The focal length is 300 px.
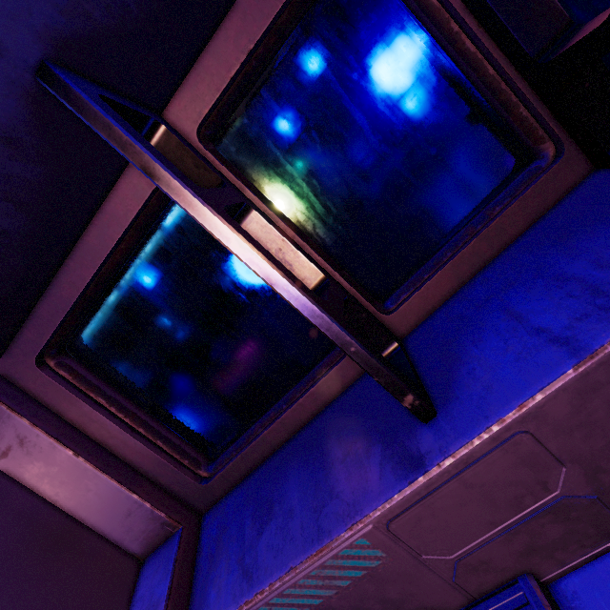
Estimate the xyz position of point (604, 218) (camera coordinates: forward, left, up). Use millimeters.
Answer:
(1038, -1020, 294)

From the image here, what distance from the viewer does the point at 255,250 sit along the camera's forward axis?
37.4 inches

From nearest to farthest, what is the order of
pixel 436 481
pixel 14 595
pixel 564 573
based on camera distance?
pixel 436 481, pixel 564 573, pixel 14 595

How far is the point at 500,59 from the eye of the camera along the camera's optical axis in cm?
109

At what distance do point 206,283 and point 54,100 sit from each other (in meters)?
0.87

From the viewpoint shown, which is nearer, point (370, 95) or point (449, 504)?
point (449, 504)

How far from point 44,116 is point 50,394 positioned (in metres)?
1.37

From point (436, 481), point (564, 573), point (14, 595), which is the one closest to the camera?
point (436, 481)

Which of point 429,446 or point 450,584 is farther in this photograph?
point 450,584

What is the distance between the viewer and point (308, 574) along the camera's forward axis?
3.76ft

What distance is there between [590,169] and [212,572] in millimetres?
2405

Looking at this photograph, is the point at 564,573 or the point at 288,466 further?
the point at 288,466

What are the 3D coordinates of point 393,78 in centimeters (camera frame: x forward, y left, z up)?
(128, -37, 95)

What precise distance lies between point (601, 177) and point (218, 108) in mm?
1501

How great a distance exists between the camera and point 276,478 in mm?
1512

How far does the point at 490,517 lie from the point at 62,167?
1901 mm

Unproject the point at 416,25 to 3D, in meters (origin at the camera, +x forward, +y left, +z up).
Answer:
(1.22, -0.44, 1.12)

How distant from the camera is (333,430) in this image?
1417 millimetres

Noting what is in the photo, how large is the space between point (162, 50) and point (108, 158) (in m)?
0.43

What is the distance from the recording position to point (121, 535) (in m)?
1.73

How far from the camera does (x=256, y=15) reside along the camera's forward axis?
1096mm

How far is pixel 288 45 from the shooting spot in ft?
4.15

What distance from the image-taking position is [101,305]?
165cm
